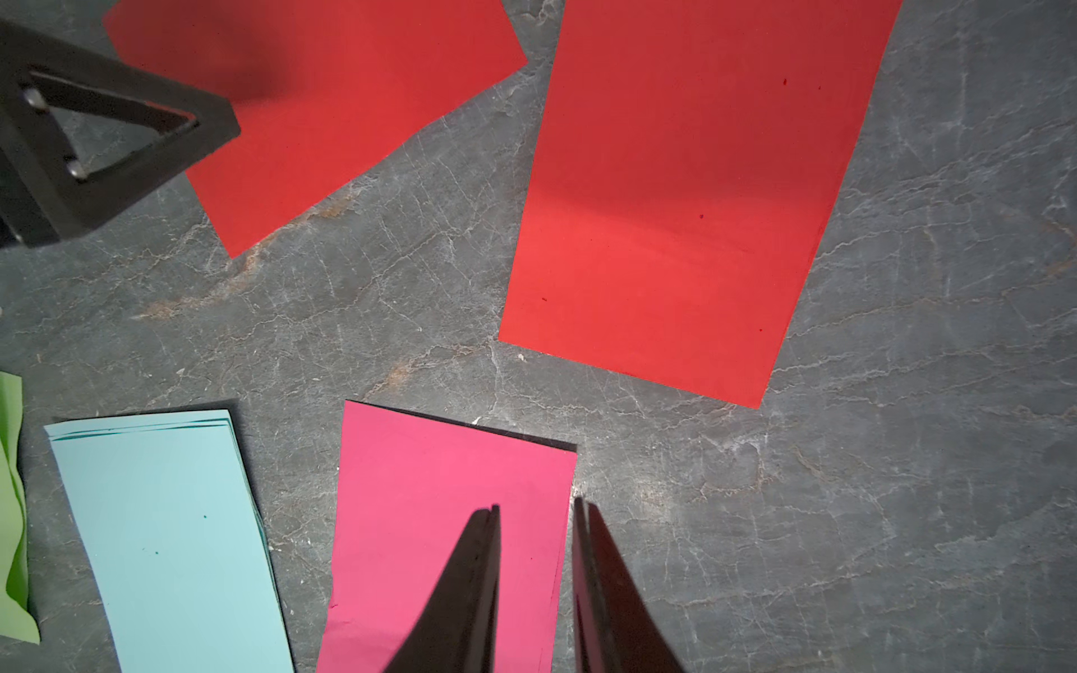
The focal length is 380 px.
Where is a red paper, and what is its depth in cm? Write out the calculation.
Position in the image: (708, 99)
Endpoints: (541, 128), (832, 205)
Size in the image = √((832 − 541)² + (205 − 128)²) = 301 px
Actual size ≈ 15.6 cm
Distance = focal length × actual size / size in the image = 380 × 15.6 / 301 = 19.7 cm
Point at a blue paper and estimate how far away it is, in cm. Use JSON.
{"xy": [151, 470], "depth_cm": 26.1}
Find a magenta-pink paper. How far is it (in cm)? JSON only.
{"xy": [424, 470], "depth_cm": 24.0}
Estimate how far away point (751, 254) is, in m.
0.201
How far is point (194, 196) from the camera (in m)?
0.233
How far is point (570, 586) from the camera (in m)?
0.240
